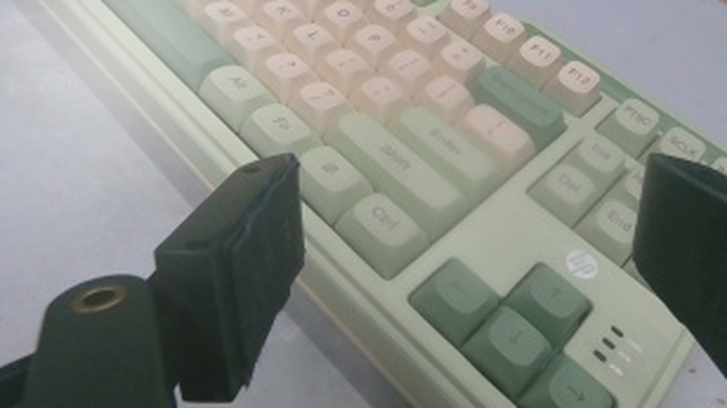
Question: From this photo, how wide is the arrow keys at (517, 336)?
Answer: 0.016 meters.

